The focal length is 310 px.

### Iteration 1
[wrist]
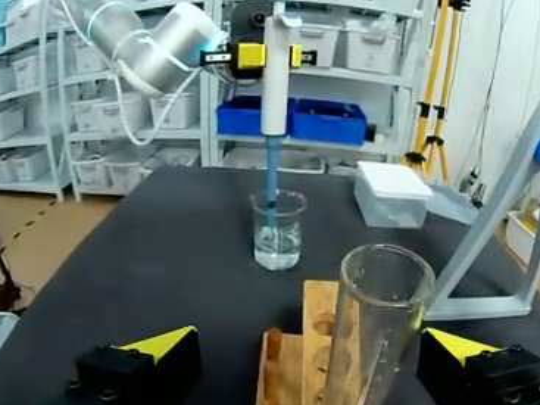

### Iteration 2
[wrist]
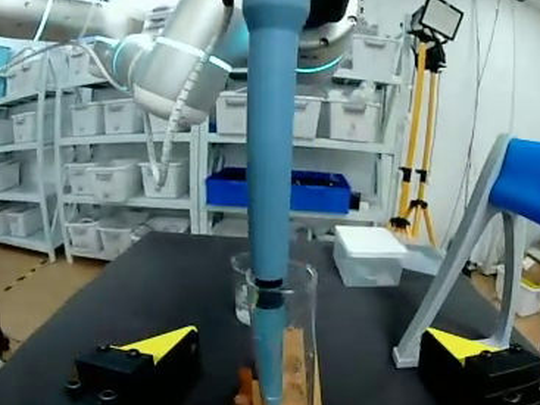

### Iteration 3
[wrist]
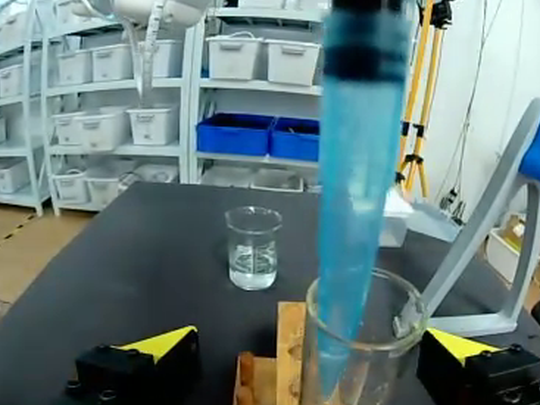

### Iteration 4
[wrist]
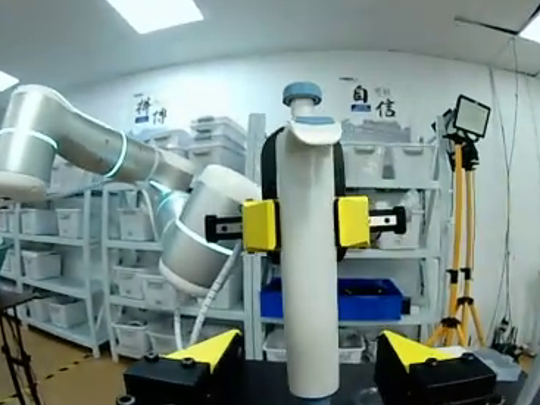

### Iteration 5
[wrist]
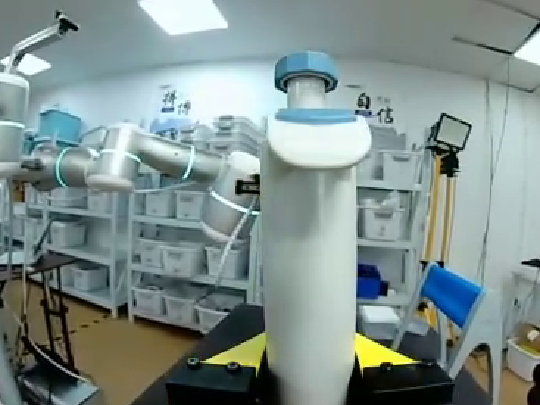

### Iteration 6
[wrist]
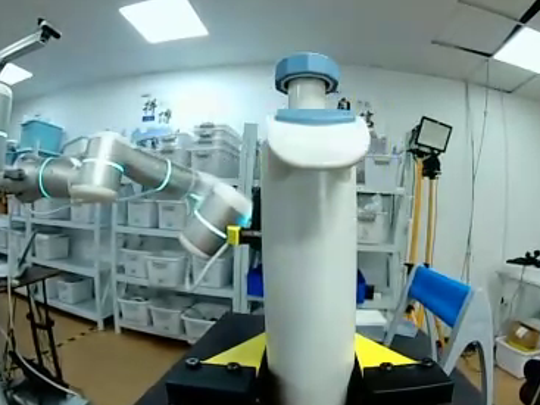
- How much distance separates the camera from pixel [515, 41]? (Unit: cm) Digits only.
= 163
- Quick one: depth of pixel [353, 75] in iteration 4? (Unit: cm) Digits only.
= 240
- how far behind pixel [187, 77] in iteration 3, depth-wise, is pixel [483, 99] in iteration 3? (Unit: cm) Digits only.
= 37
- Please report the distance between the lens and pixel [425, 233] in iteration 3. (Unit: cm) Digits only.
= 47
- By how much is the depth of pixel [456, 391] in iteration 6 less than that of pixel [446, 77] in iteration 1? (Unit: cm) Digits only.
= 111
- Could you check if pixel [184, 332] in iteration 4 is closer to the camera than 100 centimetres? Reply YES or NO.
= NO
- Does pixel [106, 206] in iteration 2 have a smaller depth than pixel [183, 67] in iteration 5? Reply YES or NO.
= YES
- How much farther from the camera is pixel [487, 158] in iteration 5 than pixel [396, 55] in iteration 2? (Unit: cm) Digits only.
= 80
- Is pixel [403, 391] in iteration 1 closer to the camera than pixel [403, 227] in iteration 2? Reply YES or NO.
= YES
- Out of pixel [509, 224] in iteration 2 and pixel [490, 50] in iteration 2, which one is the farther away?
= pixel [490, 50] in iteration 2
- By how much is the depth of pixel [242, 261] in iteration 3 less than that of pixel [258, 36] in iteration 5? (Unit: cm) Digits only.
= 219
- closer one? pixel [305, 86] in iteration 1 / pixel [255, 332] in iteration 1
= pixel [255, 332] in iteration 1
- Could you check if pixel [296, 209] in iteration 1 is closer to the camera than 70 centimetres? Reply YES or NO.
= YES
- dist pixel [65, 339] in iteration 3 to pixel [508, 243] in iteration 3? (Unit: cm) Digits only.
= 228
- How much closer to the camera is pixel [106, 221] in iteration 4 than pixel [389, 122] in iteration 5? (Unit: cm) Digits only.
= 47
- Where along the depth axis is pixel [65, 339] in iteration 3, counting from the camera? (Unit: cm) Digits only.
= 25
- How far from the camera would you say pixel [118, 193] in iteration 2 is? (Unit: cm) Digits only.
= 182
